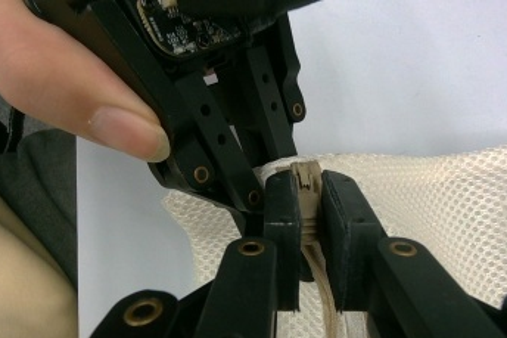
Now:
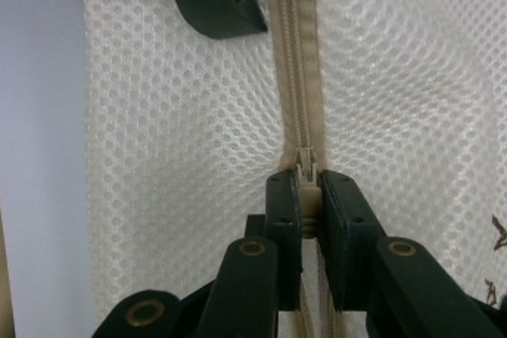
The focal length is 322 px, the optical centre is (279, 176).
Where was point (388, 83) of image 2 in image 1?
hidden
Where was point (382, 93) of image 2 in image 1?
hidden
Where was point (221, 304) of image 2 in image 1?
on the gripper
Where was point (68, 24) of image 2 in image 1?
[146, 209]
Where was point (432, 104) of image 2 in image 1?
hidden
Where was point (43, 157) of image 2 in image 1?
hidden
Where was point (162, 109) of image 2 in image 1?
hidden
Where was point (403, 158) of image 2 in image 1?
hidden
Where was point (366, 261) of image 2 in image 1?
on the gripper
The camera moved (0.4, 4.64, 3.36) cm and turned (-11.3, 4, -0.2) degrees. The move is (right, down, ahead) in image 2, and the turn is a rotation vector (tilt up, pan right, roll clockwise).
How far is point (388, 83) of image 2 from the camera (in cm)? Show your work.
Same point in image 1: hidden, so can't triangulate
Depth ≈ 9.7 cm
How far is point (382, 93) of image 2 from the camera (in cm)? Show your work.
Same point in image 1: hidden, so can't triangulate
Depth ≈ 9.9 cm
